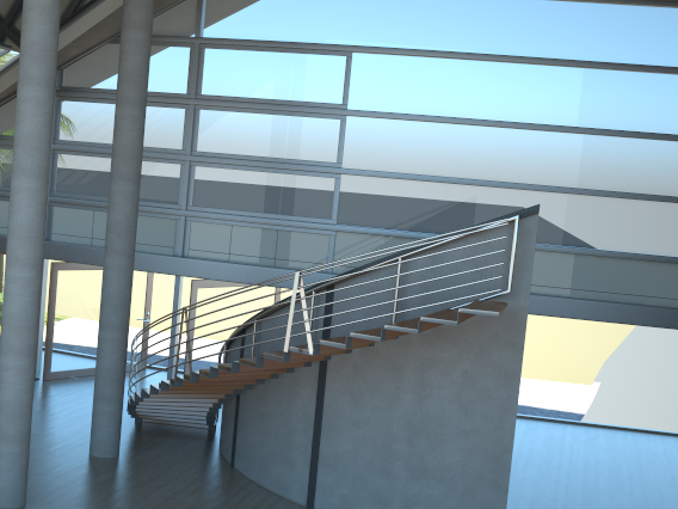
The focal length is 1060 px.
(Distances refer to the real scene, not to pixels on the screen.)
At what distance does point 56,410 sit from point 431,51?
25.3 ft

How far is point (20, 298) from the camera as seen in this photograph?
419 inches

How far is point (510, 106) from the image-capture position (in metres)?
16.1

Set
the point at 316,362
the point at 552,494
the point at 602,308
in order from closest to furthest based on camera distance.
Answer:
the point at 316,362
the point at 552,494
the point at 602,308

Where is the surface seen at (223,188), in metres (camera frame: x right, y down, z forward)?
(-1.83, -1.05, 16.74)

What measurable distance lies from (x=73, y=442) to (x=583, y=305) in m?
7.61

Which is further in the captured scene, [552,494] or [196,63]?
[196,63]

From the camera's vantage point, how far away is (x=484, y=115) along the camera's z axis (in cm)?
1611

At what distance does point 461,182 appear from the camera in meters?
16.1

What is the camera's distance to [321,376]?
11811mm

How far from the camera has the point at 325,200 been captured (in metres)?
16.5

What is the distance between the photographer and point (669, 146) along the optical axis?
1598cm

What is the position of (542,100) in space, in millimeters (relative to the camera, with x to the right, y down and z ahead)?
(3007, -2278, 16047)

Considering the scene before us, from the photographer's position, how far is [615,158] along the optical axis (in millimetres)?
16042

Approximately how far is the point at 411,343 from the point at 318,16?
6990 millimetres

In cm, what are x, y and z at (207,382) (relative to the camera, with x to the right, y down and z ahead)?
(-150, 146, 1198)

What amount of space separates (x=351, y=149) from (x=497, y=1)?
3.06 m

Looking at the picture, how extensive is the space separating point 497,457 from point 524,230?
2.32 meters

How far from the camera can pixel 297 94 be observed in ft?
53.9

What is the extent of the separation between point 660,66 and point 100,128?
872 cm

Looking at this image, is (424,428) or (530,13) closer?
(424,428)

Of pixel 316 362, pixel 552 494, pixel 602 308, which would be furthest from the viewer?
pixel 602 308

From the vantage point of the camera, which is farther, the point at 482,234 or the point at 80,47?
the point at 80,47
